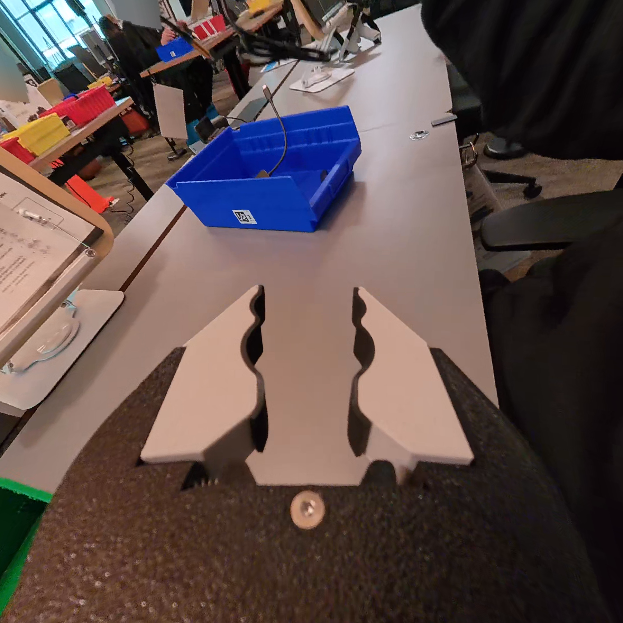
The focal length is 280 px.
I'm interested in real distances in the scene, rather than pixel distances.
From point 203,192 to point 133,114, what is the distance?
18.431ft

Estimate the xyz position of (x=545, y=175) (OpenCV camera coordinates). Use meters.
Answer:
(1.180, -0.681, 1.434)

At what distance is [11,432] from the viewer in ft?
1.27

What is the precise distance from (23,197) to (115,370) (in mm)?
275

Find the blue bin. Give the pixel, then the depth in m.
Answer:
(265, 198), 0.436 m

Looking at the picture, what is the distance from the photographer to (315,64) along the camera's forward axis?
105.2 centimetres

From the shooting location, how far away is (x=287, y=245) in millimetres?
464

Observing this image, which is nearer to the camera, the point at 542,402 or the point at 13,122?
the point at 542,402

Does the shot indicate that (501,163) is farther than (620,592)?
Yes

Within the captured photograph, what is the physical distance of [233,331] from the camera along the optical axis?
0.10 m

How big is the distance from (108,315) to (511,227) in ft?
2.11

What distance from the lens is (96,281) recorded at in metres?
0.58

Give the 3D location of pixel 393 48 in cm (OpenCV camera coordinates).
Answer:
(28.0, -90.2, 98.8)

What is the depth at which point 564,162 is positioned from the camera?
1452 mm

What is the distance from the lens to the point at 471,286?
31.5 centimetres

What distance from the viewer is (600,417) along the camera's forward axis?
0.18 metres

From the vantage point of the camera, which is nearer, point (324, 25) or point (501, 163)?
point (324, 25)

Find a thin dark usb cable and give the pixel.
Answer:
(285, 143)

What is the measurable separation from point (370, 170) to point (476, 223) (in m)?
0.37
